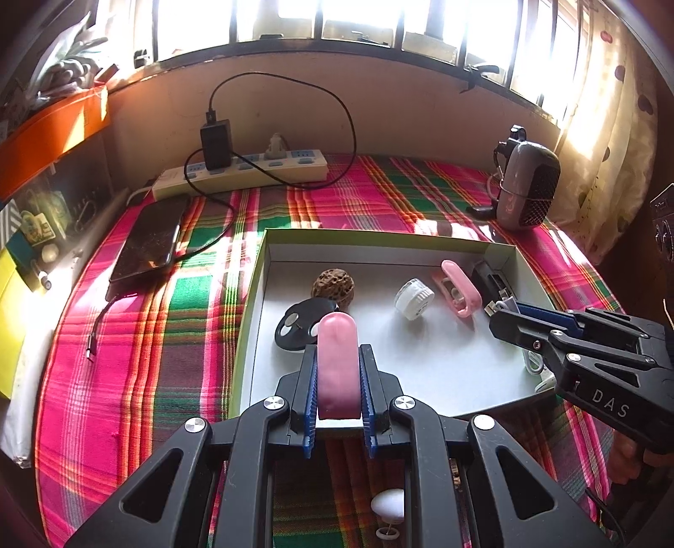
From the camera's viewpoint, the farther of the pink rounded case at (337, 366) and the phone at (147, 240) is the phone.
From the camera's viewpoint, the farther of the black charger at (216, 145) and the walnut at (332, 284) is the black charger.
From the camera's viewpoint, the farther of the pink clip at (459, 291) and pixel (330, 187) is pixel (330, 187).
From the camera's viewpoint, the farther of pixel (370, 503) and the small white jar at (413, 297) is the small white jar at (413, 297).
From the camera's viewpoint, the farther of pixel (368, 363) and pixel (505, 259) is pixel (505, 259).
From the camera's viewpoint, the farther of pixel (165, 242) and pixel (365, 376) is pixel (165, 242).
